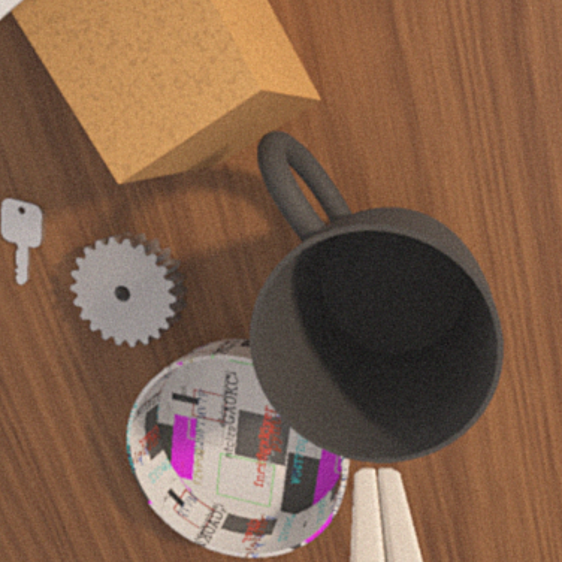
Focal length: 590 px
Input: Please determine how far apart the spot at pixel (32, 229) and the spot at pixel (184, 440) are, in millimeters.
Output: 136
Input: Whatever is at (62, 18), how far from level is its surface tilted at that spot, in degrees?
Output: 0
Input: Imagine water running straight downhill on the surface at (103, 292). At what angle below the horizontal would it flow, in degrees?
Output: 0
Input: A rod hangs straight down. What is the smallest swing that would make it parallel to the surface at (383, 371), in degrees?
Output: 8
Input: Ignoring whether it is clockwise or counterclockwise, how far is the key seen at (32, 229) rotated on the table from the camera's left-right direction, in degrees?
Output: 80
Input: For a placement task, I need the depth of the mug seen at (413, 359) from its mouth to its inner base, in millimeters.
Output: 84
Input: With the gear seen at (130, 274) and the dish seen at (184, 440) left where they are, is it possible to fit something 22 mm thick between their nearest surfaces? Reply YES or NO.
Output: NO.
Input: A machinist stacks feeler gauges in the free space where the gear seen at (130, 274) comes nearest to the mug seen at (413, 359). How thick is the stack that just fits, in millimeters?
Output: 66
